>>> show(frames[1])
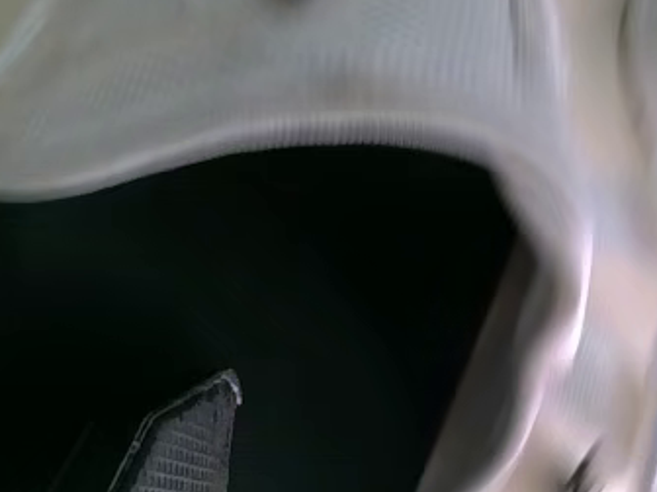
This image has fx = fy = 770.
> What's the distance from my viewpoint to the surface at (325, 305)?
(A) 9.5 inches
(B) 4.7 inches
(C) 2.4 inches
(B)
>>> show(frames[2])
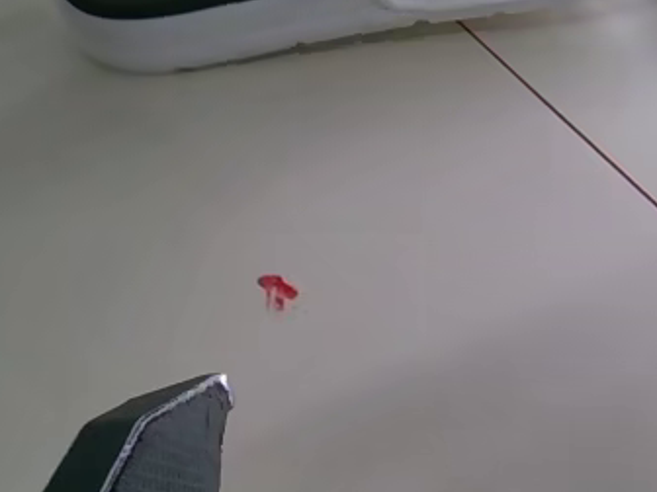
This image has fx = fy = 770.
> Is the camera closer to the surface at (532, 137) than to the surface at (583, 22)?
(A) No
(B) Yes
(B)
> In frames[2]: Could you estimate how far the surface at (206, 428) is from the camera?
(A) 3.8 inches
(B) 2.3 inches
(A)
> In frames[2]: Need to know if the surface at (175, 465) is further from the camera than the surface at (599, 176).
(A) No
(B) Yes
(A)
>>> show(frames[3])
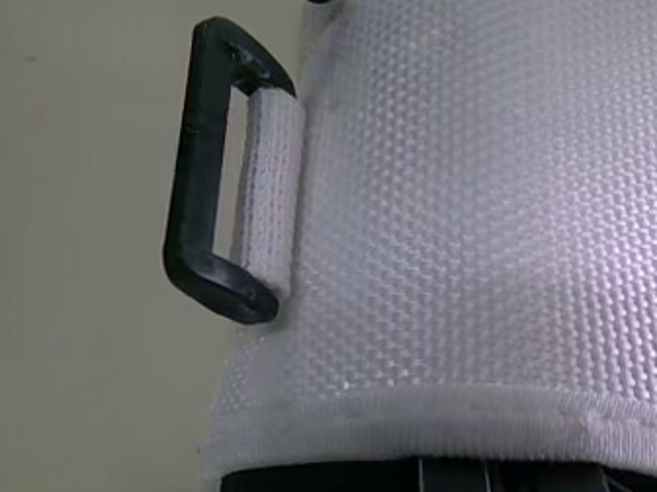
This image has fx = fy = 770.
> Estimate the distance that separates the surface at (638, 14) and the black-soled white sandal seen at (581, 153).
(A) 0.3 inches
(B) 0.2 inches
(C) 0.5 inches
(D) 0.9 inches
(D)
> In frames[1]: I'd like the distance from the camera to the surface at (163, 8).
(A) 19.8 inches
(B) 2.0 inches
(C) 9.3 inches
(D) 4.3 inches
(D)
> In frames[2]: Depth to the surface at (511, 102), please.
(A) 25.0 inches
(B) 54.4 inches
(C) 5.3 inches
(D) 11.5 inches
(D)
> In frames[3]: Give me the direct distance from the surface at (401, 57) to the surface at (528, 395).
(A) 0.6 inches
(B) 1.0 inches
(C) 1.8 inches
(C)
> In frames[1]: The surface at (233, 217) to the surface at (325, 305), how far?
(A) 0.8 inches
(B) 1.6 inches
(A)
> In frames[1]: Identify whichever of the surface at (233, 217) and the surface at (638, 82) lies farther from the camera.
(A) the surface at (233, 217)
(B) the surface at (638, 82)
(B)
